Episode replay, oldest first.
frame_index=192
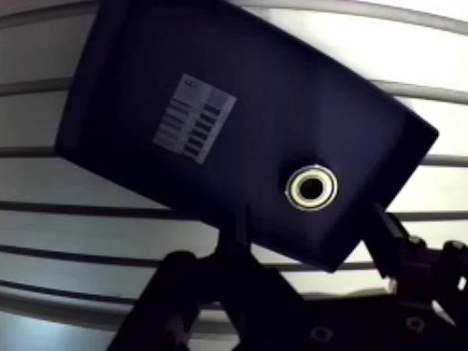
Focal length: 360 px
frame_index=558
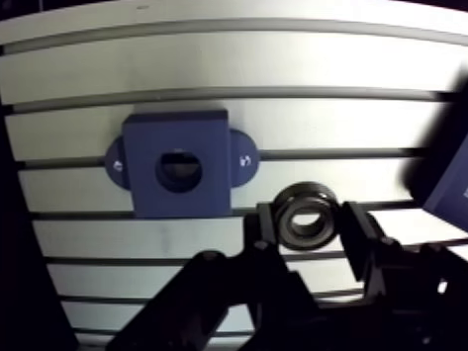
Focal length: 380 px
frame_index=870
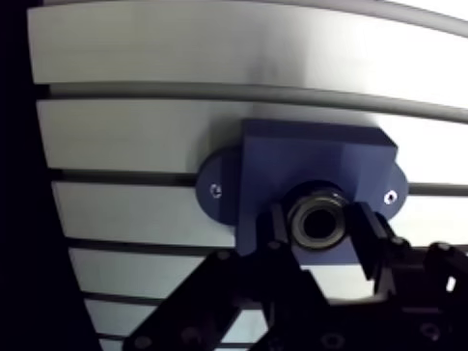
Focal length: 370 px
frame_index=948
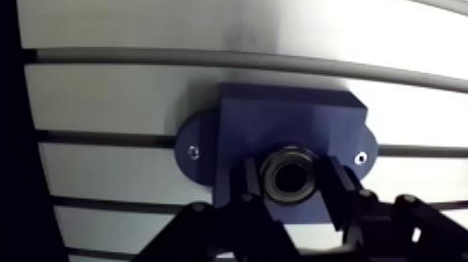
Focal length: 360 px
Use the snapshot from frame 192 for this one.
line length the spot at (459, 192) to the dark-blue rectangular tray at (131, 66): 10 inches
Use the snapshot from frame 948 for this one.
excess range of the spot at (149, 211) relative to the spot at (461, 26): 2 inches
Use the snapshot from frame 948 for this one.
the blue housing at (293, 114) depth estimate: 7 inches
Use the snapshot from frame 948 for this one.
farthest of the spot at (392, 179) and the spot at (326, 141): the spot at (392, 179)
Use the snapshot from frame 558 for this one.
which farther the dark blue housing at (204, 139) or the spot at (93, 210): the spot at (93, 210)
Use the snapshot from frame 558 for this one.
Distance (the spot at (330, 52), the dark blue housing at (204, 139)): 4 inches
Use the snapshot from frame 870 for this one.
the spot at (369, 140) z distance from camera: 7 inches
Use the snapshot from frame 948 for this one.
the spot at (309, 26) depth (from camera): 7 inches
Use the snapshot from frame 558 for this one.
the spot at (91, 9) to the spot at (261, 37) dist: 5 inches
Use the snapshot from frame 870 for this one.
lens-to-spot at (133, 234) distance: 9 inches
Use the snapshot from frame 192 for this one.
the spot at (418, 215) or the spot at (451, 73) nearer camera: the spot at (451, 73)
